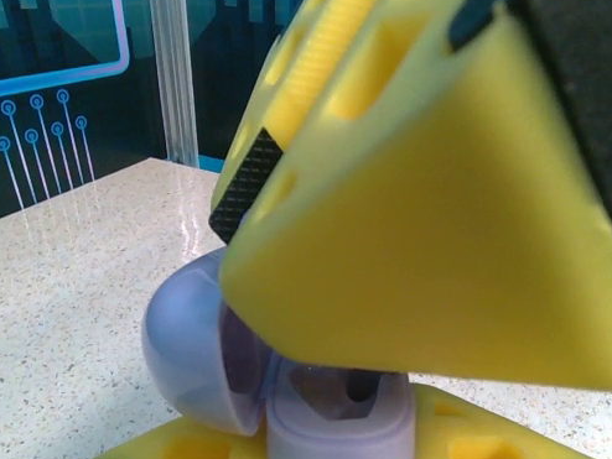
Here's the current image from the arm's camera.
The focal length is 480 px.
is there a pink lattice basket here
No.
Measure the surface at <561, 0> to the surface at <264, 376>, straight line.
Best guess: 5.9 centimetres.
